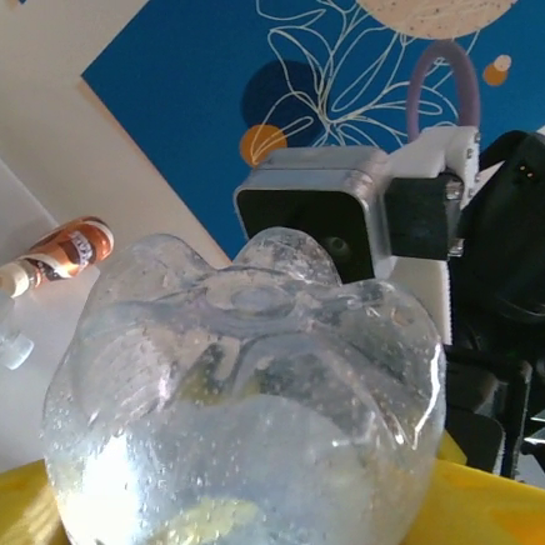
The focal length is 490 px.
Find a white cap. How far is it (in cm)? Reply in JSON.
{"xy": [9, 278], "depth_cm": 48.4}
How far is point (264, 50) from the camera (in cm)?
59.9
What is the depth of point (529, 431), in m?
0.248
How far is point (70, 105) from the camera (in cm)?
66.7
